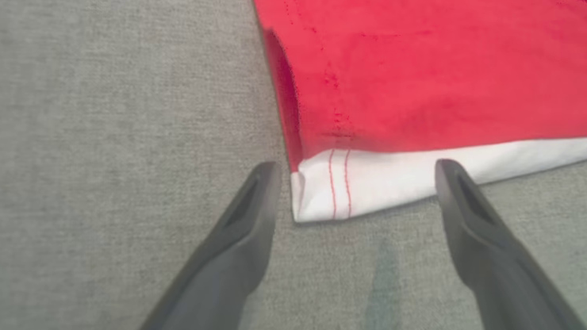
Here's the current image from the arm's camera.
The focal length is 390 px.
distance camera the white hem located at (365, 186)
roughly 0.131 metres
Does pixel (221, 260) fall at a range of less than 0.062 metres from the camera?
no
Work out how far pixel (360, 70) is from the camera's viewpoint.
roughly 0.141 metres
